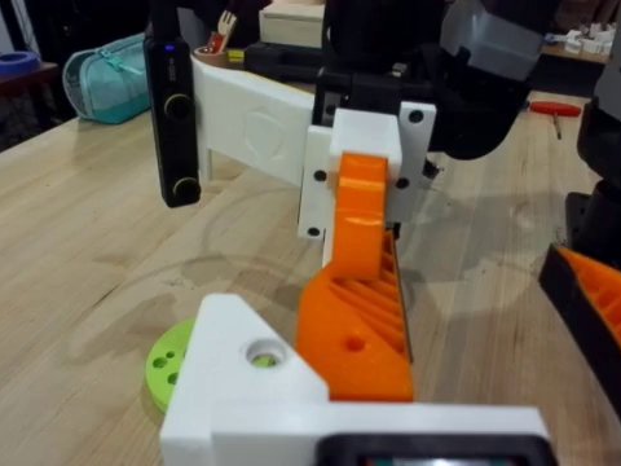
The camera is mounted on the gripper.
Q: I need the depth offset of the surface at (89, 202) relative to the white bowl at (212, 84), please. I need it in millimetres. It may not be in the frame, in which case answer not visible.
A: not visible
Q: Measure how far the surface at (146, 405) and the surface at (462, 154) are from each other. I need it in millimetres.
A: About 274 mm
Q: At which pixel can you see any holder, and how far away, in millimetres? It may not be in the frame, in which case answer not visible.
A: (163, 355), 336 mm
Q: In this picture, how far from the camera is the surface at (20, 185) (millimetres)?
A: About 560 mm
